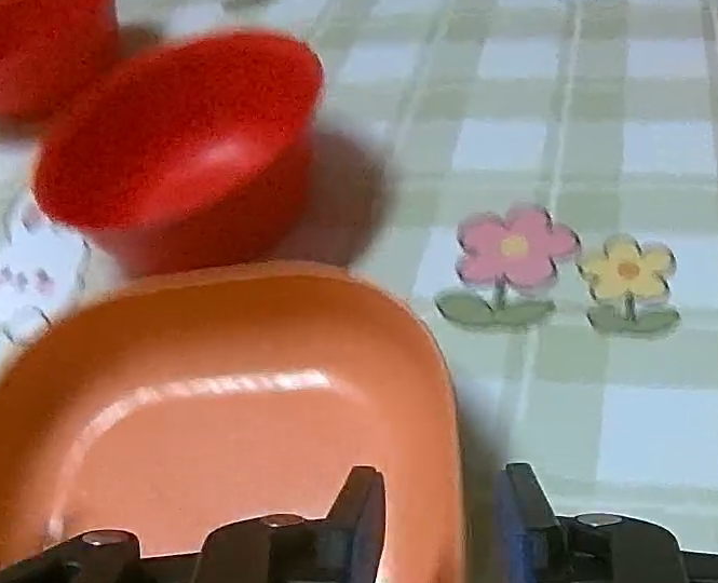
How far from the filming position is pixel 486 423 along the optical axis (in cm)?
23.4

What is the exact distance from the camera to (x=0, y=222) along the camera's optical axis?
37.3 cm

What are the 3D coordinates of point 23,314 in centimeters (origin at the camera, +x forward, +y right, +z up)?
(32.4, -14.2, -1.0)

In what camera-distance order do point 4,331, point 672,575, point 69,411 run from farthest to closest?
point 4,331
point 69,411
point 672,575

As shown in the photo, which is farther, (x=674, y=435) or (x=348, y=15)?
(x=348, y=15)

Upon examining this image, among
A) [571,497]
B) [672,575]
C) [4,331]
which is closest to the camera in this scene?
[672,575]

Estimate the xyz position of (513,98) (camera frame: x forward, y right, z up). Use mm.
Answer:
(336, 65, 82)

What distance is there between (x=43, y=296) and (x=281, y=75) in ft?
0.445

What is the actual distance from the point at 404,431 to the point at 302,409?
0.032m

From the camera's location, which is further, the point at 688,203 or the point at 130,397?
the point at 688,203

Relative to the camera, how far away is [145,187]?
1.118 ft

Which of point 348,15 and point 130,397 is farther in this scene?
point 348,15

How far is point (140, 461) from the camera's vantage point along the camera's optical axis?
22.9cm

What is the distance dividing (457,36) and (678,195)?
154mm

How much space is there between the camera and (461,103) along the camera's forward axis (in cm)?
34.2

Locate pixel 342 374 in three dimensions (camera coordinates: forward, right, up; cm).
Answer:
(22.6, -0.5, -2.3)

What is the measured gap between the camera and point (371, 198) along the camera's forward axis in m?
0.314

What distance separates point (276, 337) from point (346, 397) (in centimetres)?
2.7

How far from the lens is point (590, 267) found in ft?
0.866

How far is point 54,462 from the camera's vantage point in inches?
9.11

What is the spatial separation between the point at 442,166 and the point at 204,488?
0.161 metres

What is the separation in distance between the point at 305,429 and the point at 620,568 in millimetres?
148

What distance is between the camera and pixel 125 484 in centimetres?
22.6
